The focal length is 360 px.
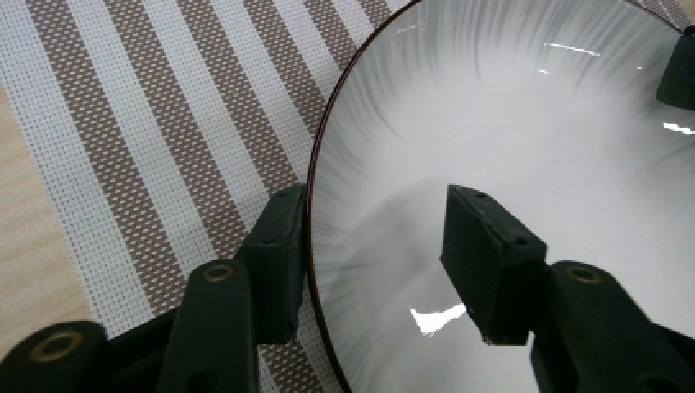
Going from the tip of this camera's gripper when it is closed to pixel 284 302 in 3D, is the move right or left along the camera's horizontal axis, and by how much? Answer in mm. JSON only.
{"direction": "left", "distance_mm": 22}

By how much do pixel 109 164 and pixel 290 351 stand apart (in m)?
0.083

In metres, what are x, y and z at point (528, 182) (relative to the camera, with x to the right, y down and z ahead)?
(0.069, -0.005, 0.136)

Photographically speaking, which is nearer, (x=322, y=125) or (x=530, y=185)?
(x=322, y=125)

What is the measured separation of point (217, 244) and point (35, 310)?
5.1 centimetres

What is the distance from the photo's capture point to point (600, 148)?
0.148 metres

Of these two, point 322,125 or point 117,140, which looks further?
point 117,140

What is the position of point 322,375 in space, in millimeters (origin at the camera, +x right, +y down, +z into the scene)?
(-8, 56, 110)

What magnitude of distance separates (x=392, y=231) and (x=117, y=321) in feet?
0.276

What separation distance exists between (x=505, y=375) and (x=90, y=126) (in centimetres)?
15.0

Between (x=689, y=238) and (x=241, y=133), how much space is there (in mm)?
182

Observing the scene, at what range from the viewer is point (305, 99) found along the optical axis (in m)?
0.133

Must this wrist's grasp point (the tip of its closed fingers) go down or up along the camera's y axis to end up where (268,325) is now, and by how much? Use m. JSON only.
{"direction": "down", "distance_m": 0.019}

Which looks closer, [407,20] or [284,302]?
[284,302]

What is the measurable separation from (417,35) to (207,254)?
9.2 cm

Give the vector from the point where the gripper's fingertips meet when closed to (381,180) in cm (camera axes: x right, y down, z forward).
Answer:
(0.0, -1.2, -0.8)

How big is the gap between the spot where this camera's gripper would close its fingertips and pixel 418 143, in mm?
28

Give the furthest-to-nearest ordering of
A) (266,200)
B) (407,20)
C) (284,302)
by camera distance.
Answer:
(266,200) → (407,20) → (284,302)

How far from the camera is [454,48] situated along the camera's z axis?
4.85 inches

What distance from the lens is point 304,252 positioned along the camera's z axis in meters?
0.083

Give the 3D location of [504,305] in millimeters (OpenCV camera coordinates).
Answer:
(31, 22, 71)

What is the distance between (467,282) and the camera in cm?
8.2

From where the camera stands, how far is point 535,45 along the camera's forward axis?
0.464 feet

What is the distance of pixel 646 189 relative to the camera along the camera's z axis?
14.7cm

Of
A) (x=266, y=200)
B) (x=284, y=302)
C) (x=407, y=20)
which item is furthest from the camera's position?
(x=266, y=200)

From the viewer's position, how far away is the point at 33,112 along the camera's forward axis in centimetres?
11.2

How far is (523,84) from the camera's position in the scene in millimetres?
144
